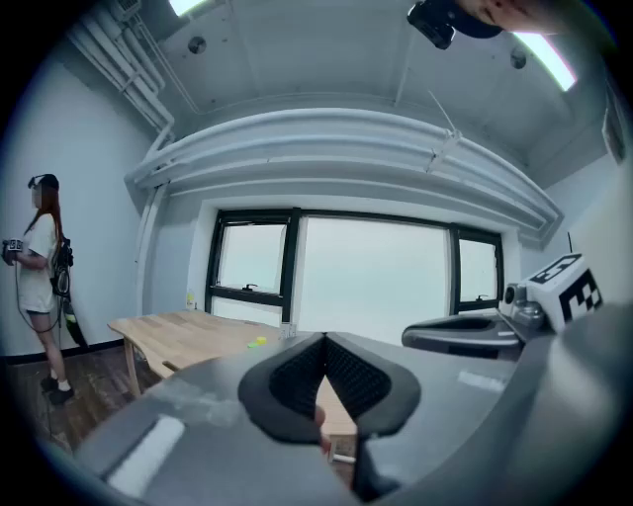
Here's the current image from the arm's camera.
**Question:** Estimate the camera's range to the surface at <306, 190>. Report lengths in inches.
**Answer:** 45.7 inches.

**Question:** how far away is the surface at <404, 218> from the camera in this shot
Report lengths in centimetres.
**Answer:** 134.7 centimetres.

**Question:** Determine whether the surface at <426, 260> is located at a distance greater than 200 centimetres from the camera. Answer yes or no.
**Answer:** No.

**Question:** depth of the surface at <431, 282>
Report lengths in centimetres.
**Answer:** 129.1 centimetres.

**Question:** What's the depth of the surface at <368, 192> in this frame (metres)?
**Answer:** 1.118 metres.

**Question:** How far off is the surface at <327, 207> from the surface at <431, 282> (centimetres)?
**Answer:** 127.6 centimetres.

